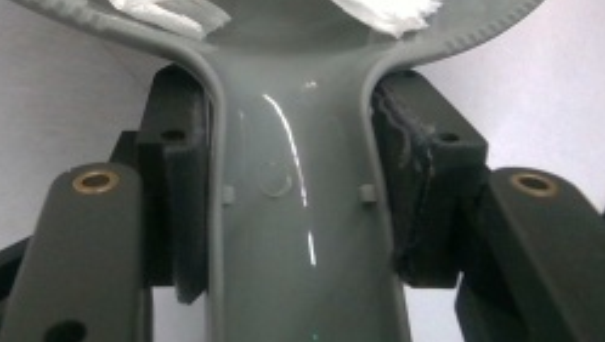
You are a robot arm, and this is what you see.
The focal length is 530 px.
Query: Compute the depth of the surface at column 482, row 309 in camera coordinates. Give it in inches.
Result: 3.2 in
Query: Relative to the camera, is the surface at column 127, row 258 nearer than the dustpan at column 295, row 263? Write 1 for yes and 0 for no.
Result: 1
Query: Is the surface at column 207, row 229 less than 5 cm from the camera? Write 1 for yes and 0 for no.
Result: 0
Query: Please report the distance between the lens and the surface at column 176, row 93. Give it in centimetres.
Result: 9.7 cm
